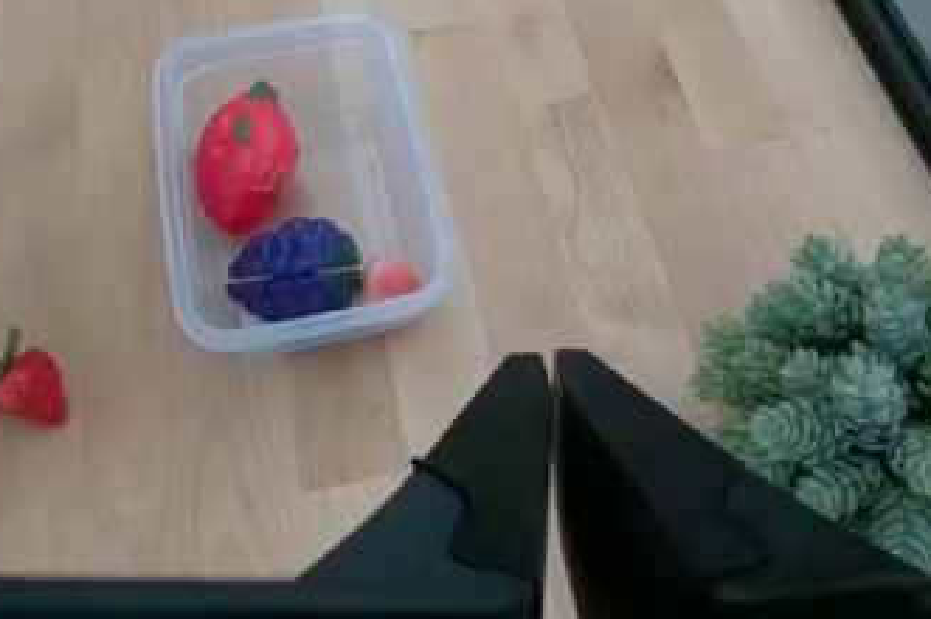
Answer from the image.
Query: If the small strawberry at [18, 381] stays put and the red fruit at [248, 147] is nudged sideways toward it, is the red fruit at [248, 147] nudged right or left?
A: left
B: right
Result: A
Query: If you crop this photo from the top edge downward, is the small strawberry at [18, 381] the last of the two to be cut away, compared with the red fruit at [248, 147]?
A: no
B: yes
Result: B
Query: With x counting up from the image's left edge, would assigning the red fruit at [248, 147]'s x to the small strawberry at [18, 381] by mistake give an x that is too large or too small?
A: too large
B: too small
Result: A
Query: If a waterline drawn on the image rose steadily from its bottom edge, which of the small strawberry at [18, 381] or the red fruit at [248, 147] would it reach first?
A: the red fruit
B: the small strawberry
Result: B
